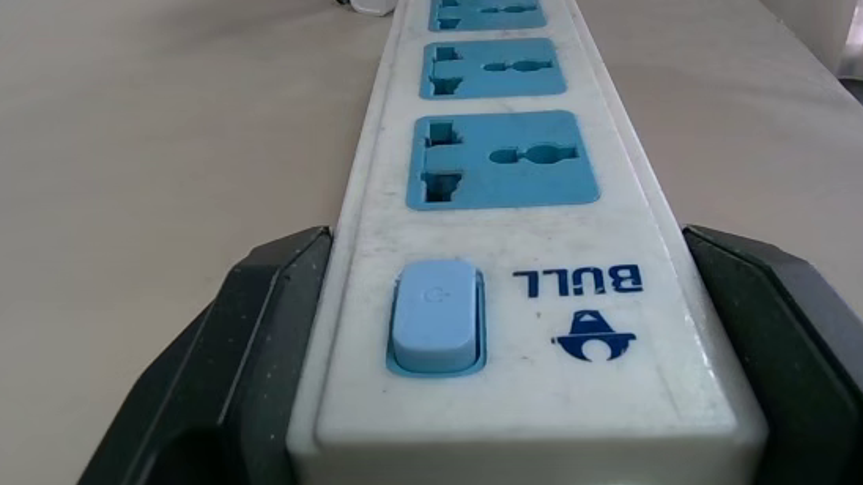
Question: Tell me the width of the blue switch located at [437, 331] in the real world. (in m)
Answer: About 0.011 m across.

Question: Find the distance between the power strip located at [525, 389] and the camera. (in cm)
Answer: About 7.2 cm from the camera.

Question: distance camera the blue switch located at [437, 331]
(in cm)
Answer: It's about 7.5 cm away.

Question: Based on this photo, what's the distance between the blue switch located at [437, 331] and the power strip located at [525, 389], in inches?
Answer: Around 0.5 in, point to point.

